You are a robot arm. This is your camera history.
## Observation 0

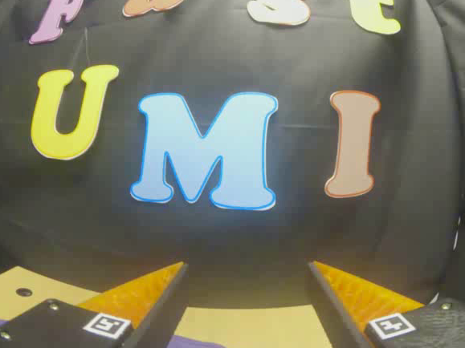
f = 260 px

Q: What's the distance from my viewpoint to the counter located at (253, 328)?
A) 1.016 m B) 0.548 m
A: B
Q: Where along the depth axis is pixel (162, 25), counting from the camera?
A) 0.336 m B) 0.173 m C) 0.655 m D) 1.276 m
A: C
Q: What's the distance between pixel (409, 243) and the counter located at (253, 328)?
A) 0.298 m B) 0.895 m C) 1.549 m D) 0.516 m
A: D
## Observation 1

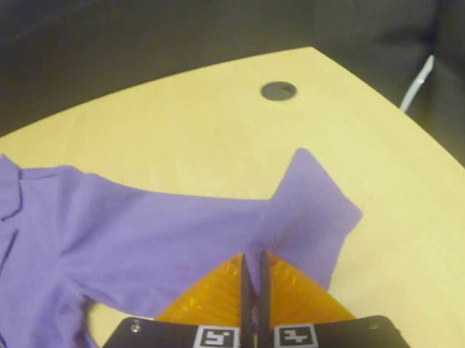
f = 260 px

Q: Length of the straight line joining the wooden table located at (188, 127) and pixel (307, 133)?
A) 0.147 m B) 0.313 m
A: A
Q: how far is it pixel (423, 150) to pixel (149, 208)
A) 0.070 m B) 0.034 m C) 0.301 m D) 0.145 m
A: C
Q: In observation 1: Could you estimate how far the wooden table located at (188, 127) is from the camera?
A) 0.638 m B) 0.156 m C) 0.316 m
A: C
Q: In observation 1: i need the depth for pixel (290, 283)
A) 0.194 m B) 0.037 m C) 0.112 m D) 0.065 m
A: C
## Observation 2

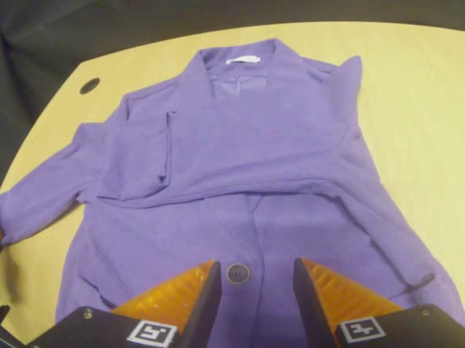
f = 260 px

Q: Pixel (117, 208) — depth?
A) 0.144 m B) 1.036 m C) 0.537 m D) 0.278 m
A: D
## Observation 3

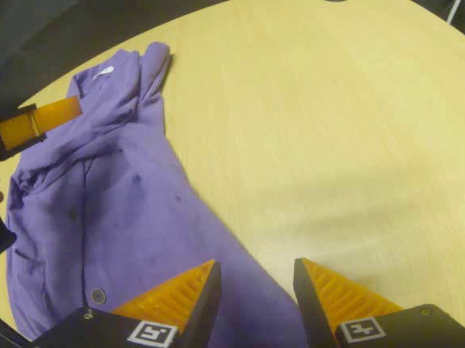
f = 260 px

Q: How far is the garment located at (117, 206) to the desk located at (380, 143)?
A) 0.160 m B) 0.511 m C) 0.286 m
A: C
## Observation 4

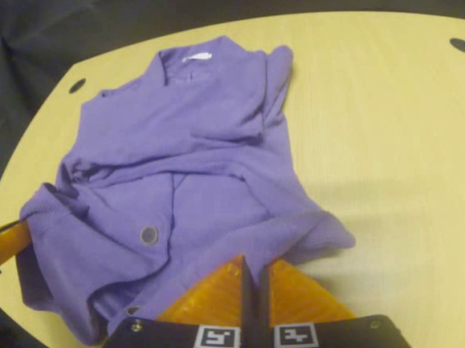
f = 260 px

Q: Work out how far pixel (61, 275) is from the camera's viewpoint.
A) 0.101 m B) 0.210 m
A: B
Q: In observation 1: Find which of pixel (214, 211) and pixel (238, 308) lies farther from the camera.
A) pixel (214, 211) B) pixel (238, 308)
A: A
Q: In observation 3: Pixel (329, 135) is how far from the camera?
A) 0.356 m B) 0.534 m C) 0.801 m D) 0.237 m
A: D
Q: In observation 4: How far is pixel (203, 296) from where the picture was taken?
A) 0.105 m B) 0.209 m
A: A
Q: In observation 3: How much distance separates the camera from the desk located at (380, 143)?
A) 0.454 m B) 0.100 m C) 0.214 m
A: C
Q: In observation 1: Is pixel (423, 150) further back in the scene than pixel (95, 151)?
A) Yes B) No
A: B
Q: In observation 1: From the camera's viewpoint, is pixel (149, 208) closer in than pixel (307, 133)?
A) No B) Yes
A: B
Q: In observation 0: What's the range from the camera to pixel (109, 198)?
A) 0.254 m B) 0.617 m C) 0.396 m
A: B
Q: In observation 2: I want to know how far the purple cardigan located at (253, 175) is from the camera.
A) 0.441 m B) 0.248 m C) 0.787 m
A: B
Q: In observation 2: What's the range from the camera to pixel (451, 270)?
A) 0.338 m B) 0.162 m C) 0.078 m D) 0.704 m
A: B
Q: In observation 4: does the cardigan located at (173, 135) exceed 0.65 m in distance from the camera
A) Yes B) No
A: B
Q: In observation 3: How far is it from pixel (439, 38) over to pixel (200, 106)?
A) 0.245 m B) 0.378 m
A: B
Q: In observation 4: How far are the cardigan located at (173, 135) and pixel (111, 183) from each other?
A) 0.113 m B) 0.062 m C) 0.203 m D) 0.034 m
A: A
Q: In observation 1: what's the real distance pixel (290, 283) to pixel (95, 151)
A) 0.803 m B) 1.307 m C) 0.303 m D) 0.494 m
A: C
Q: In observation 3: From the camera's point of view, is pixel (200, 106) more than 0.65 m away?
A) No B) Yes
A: A
